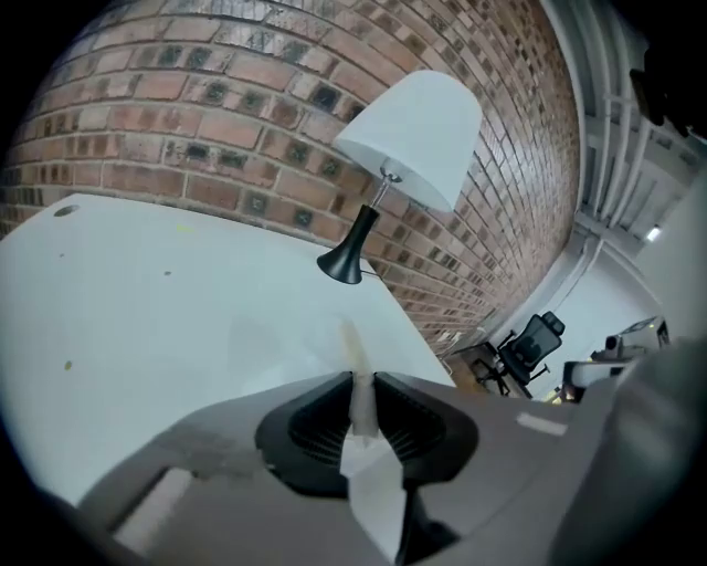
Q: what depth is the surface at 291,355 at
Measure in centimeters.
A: Roughly 14.4 centimeters.
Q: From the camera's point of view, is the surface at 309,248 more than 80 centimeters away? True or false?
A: False.
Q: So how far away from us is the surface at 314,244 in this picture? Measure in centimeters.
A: Roughly 37.5 centimeters.
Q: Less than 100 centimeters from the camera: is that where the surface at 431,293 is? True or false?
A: True.
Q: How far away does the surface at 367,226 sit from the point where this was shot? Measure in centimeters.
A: Roughly 28.3 centimeters.
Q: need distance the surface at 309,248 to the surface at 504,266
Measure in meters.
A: Roughly 1.163 meters.
